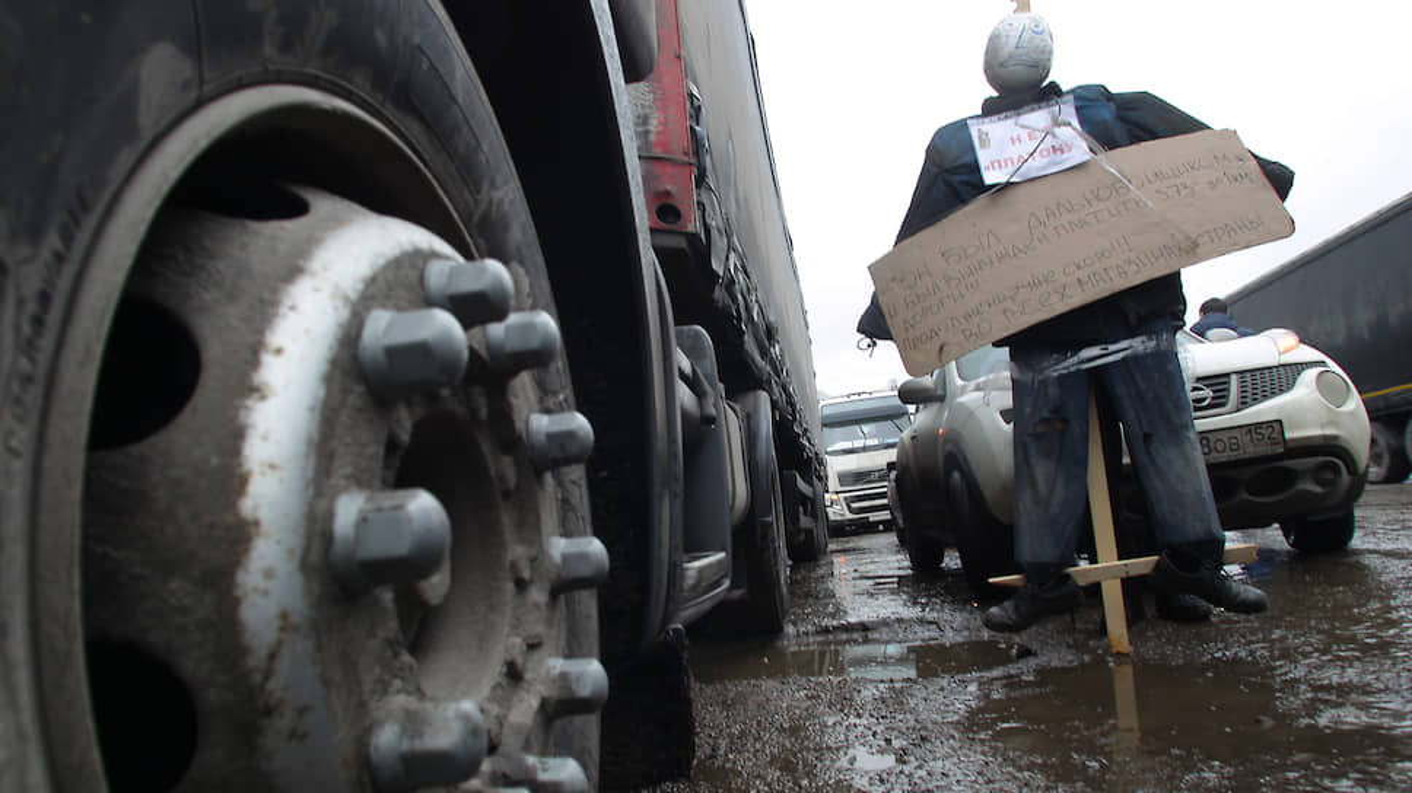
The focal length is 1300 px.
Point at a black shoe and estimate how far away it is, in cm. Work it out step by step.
Location: (1209, 586)
Edge pixels: (1153, 569), (1268, 604)
Size in the image = √((1268 - 1153)² + (604 - 569)²) = 120 px
Physical size ≈ 29.9 cm
Distance = focal length × physical size / size in the image = 1300 × 29.9 / 120 = 323.9 cm
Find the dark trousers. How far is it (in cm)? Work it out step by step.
Location: (1067, 446)
Edge pixels: (1023, 347), (1204, 554)
Size in the image = √((1204 - 1023)² + (554 - 347)²) = 275 px
Physical size ≈ 70.8 cm
Distance = focal length × physical size / size in the image = 1300 × 70.8 / 275 = 334.7 cm
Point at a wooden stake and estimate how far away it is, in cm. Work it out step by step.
Location: (1126, 567)
Edge pixels: (992, 582), (1258, 553)
Size in the image = √((1258 - 992)² + (582 - 553)²) = 268 px
Physical size ≈ 68.0 cm
Distance = focal length × physical size / size in the image = 1300 × 68.0 / 268 = 329.9 cm
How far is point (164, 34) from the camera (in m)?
1.258
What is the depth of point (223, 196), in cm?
145.9
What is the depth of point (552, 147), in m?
1.894
